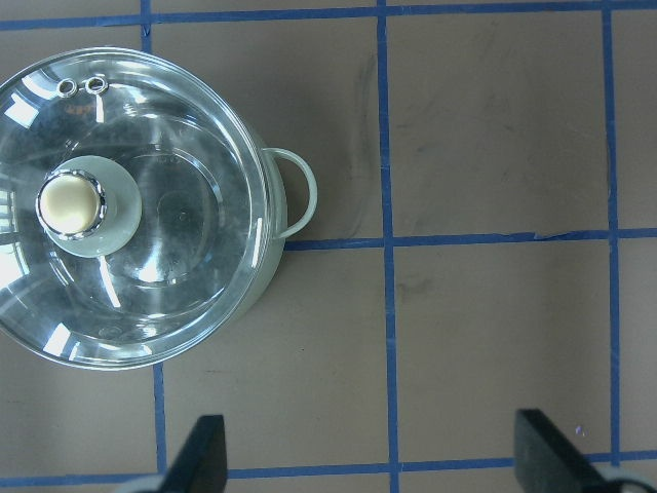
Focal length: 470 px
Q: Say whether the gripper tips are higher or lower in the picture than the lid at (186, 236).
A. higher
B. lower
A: B. lower
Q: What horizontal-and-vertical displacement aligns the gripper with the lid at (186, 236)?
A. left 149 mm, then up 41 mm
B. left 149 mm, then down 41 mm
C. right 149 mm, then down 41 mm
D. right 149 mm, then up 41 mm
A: A. left 149 mm, then up 41 mm
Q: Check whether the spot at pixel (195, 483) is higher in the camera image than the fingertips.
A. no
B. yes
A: A. no
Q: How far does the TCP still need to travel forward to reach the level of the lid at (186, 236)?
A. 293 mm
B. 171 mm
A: A. 293 mm
